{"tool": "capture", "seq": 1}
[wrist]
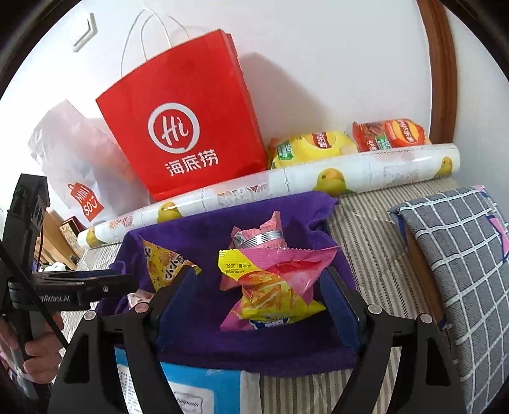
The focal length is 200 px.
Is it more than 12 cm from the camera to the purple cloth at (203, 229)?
yes

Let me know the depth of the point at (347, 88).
30.9 cm

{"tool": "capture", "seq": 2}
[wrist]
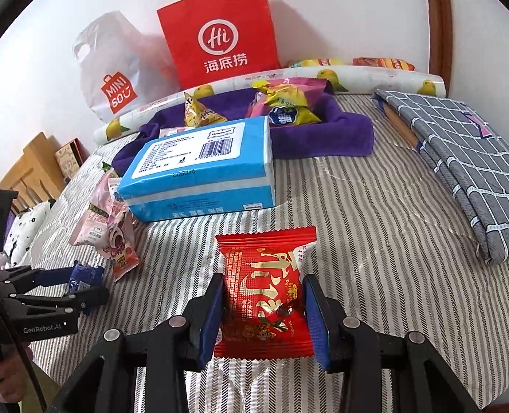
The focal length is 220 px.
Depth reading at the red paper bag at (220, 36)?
36.6 cm

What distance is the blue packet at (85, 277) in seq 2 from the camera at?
17.8 cm

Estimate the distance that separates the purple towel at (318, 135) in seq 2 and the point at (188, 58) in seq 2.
37.0 cm

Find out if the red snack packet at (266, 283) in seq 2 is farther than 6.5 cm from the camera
yes

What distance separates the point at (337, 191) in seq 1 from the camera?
25.8 cm

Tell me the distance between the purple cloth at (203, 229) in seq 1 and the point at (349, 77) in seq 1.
40.3 cm

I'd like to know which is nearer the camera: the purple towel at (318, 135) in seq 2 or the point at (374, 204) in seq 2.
the point at (374, 204) in seq 2

